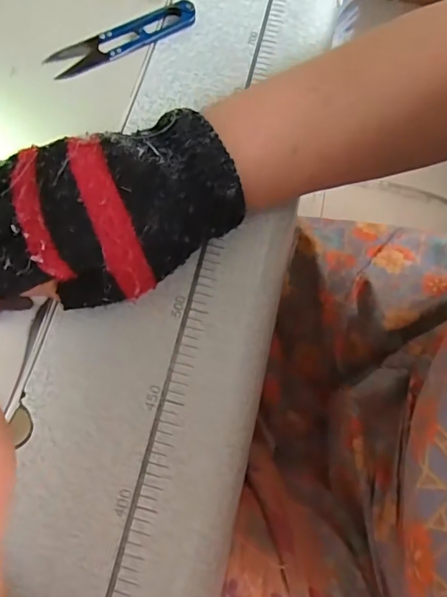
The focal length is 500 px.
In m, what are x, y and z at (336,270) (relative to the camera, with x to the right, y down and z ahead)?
(0.098, -0.025, 0.448)

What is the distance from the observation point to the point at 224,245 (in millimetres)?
281

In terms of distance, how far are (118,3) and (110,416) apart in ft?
0.968

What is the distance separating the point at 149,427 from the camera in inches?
9.74

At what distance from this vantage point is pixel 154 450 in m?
0.245

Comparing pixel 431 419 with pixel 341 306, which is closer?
pixel 431 419

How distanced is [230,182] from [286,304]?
23.6cm

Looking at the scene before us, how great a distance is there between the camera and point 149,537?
234 millimetres

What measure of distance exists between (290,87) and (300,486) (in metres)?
0.292

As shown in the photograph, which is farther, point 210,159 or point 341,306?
point 341,306

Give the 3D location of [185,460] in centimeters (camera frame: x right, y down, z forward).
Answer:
(-1.9, 7.8, 24.5)

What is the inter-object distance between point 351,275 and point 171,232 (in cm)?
24.9

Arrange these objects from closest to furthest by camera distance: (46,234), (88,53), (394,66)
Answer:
(46,234), (394,66), (88,53)

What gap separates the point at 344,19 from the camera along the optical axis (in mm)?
1079

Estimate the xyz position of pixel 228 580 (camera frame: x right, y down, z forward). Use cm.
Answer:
(0.2, 17.9, 33.2)

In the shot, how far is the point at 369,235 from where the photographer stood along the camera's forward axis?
0.485 m

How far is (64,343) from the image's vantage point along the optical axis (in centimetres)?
25.7

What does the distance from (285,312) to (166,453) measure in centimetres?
24.5

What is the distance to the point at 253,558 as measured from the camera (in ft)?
1.101

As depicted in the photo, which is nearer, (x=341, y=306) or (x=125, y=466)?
(x=125, y=466)

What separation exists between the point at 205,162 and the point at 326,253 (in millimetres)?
253

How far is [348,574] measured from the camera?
342mm

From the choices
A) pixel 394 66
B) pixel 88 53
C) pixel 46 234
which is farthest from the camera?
pixel 88 53
